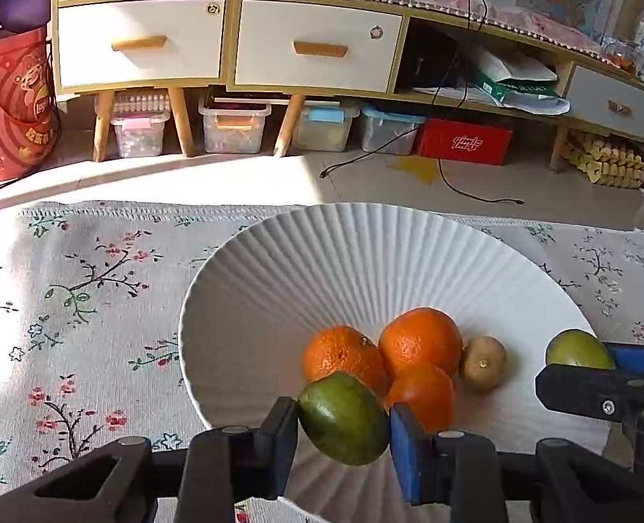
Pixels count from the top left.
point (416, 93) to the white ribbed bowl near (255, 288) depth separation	0.869m
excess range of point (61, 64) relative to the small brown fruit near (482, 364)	0.630m
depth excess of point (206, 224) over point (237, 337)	0.104m
